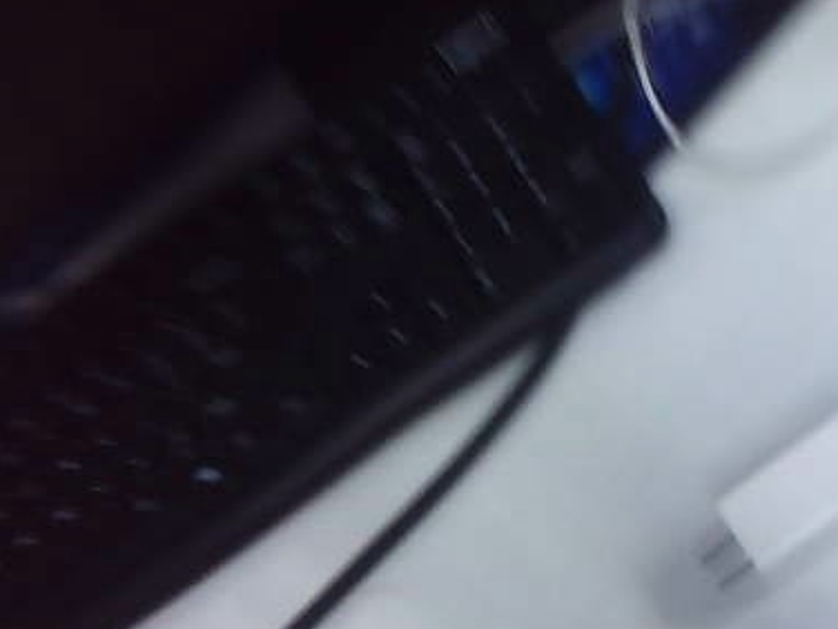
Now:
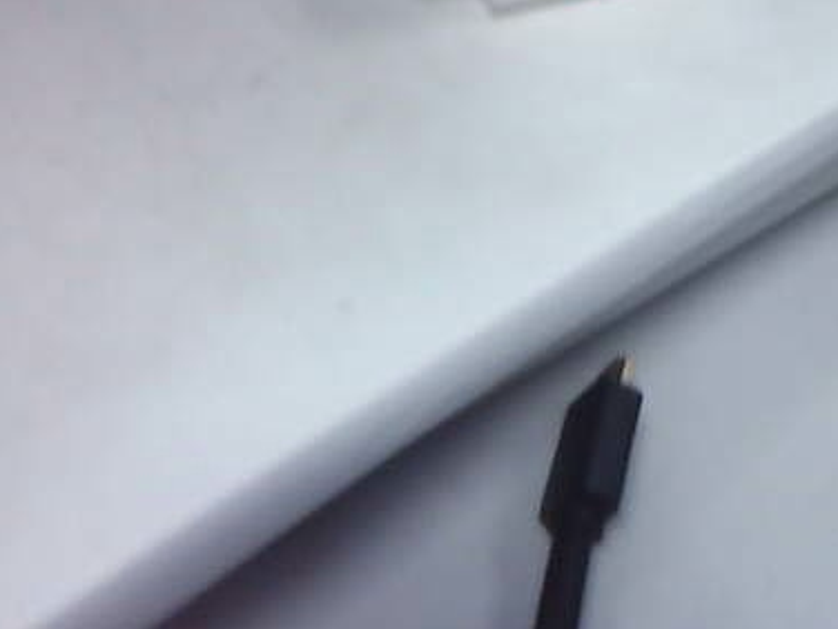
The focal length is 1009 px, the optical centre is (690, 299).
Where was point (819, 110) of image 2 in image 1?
out of view
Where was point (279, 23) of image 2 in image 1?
out of view
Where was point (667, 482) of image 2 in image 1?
out of view
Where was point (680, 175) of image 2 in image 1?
out of view
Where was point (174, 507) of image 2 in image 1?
out of view
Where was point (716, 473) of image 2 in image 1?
out of view
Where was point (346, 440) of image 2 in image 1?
out of view
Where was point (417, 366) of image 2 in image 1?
out of view
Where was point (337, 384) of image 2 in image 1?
out of view
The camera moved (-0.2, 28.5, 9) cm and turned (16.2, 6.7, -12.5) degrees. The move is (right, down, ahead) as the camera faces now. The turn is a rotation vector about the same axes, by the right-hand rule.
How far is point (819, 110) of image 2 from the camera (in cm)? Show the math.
Same point in image 1: out of view, so can't triangulate
Depth ≈ 23.2 cm
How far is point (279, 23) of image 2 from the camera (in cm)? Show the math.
Same point in image 1: out of view, so can't triangulate
Depth ≈ 24.2 cm
